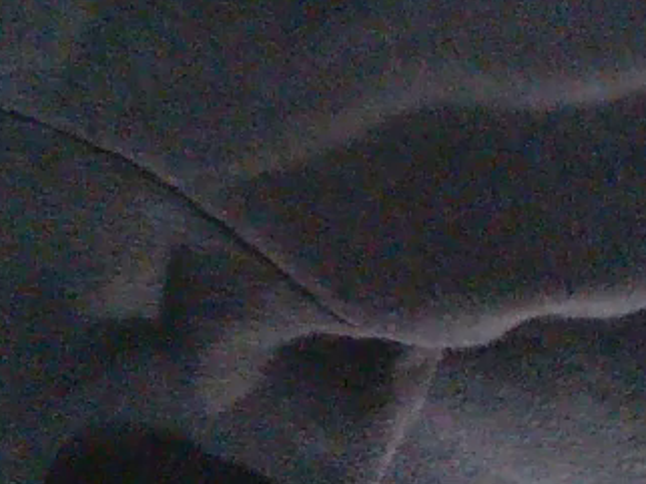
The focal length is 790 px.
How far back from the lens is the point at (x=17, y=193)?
The camera is 13.0 cm from the point at (x=17, y=193).
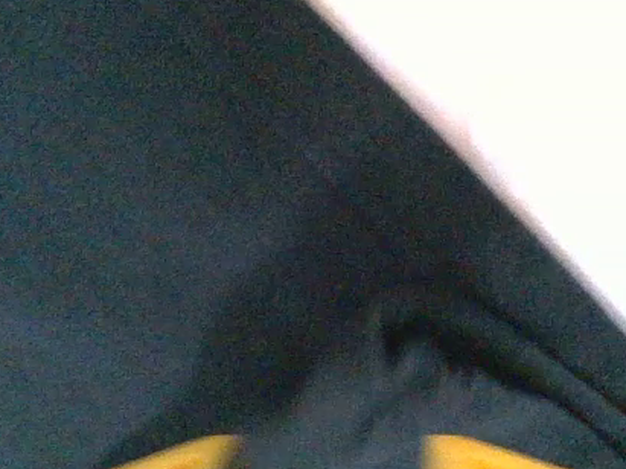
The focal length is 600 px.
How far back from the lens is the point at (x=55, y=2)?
The camera is 12.6 cm from the point at (x=55, y=2).
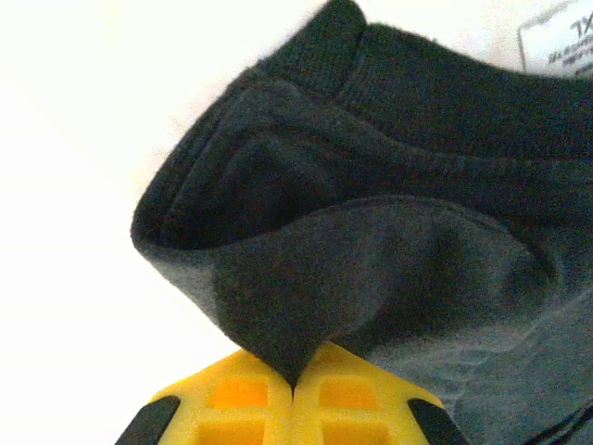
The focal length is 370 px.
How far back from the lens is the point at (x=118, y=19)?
The camera is 7.1 cm from the point at (x=118, y=19).
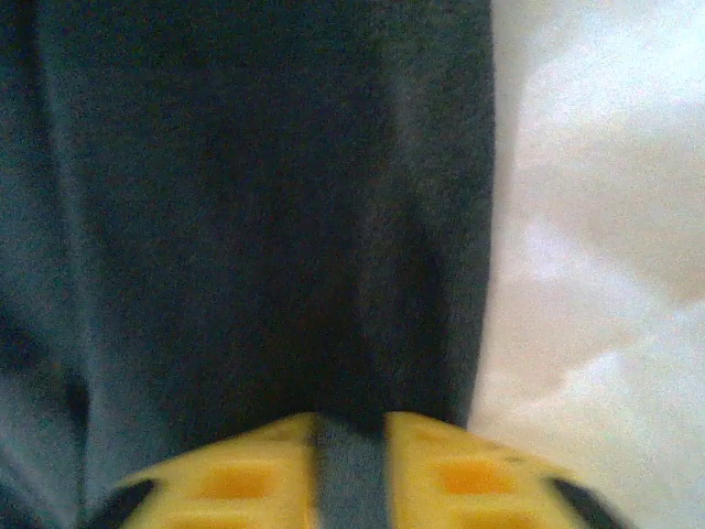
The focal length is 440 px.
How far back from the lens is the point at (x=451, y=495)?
The camera is 6.1 cm from the point at (x=451, y=495).
